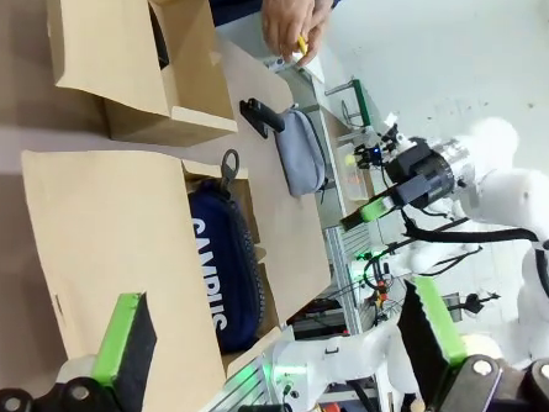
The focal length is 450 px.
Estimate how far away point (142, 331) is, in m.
0.127
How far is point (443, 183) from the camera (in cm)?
65.3
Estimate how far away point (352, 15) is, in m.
3.057
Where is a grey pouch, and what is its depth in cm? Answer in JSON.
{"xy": [300, 147], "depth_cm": 115.2}
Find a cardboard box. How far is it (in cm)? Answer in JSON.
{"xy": [111, 221], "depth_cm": 35.4}
